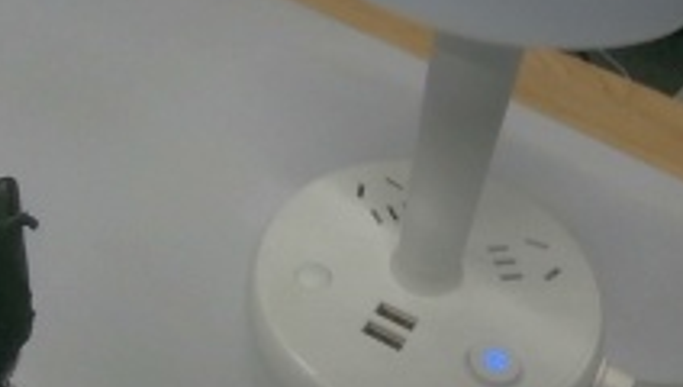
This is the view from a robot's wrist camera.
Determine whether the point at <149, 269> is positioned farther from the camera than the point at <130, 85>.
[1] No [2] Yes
1
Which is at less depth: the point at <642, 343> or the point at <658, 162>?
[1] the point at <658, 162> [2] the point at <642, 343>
2
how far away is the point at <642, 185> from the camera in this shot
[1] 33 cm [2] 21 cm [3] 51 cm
1
